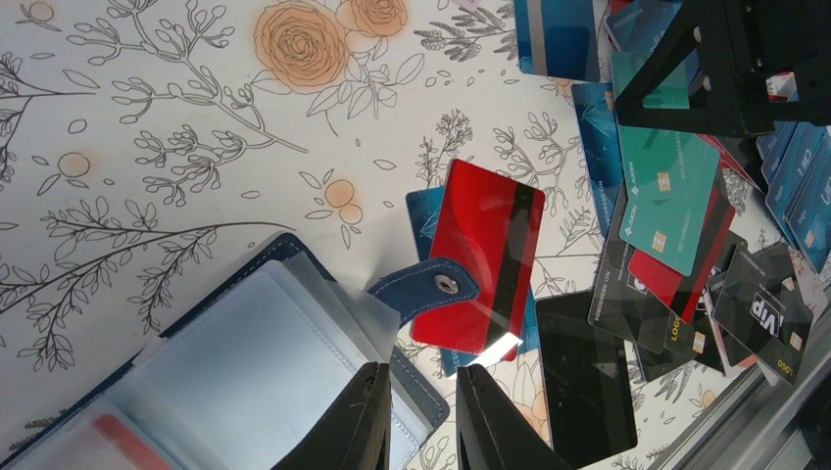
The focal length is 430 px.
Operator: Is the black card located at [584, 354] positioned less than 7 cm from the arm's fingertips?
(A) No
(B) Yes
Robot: A
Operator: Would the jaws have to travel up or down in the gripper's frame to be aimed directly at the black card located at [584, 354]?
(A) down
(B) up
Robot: A
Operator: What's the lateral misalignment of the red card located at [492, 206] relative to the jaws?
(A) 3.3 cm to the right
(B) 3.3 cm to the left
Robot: A
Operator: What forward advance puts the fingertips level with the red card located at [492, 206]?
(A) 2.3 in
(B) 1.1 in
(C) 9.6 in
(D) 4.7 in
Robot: D
